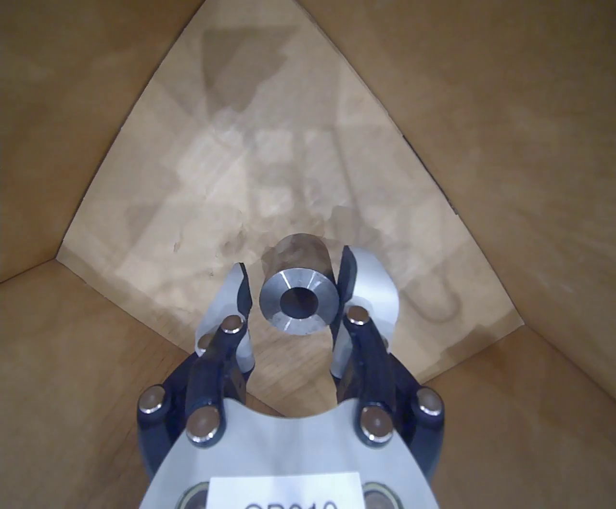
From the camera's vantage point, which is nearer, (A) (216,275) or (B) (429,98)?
(B) (429,98)

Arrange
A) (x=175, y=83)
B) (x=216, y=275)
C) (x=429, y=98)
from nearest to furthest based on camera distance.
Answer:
1. (x=429, y=98)
2. (x=175, y=83)
3. (x=216, y=275)

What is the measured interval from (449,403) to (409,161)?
0.183 metres

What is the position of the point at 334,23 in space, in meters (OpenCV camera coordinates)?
(0.015, -0.100, 0.093)

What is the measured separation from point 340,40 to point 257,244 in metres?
0.116

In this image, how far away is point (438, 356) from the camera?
0.619 feet

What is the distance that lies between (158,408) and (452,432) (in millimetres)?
195

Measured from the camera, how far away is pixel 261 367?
7.79 inches

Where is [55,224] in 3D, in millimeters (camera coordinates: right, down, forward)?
(-152, -18, 135)

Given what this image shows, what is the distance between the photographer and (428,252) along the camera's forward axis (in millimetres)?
152

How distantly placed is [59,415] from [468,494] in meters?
0.240

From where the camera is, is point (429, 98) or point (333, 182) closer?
point (429, 98)

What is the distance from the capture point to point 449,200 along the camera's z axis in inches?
5.31

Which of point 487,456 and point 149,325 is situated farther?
point 149,325

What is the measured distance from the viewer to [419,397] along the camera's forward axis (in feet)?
0.228

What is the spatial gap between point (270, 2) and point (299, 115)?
5.3 cm

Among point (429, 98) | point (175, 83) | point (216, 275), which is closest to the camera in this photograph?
point (429, 98)

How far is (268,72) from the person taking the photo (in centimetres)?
11.3

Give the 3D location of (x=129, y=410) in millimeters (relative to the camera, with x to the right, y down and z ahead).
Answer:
(-107, 99, 140)

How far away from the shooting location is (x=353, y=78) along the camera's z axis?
11.3 cm

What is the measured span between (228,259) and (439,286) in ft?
0.490

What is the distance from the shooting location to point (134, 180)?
136 mm

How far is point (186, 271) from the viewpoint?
0.160 meters
